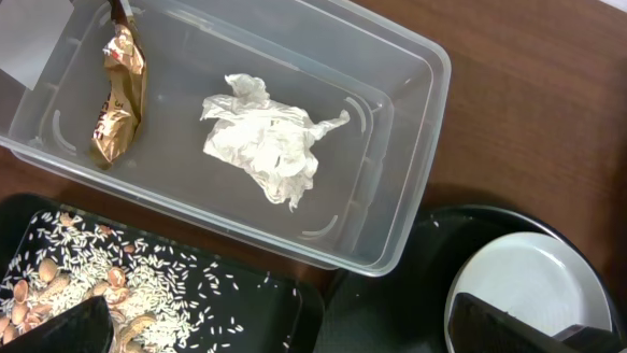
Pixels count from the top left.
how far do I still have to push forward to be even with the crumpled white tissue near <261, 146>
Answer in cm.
Roughly 21.3 centimetres ahead of the tips.

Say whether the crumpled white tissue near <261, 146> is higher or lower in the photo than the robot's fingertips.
In the photo, the crumpled white tissue near <261, 146> appears higher than the robot's fingertips.

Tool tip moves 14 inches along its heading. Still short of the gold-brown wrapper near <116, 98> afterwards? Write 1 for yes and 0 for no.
0

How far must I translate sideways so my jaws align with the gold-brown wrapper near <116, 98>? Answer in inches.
Maybe 5.5 inches to the left.

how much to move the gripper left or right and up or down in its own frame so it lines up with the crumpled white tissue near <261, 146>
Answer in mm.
Move 18 millimetres to the left and 26 millimetres down.

